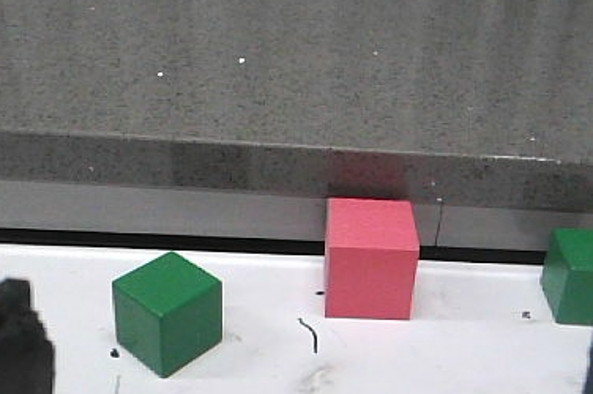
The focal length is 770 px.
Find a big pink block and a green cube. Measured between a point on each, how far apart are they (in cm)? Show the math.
Big pink block: pixel (371, 246), depth ≈ 50.0 cm
Green cube: pixel (167, 301), depth ≈ 45.7 cm
Difference across the image ≈ 12.5 cm
Depth difference = 50.0 - 45.7 = 4.3 cm
Straight-line distance = sqrt(difference across the image^2 + depth difference^2) = sqrt(12.5^2 + 4.3^2) = 13.2 cm
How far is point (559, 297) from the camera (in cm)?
53.5
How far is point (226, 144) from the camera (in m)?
0.538
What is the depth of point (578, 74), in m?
0.691
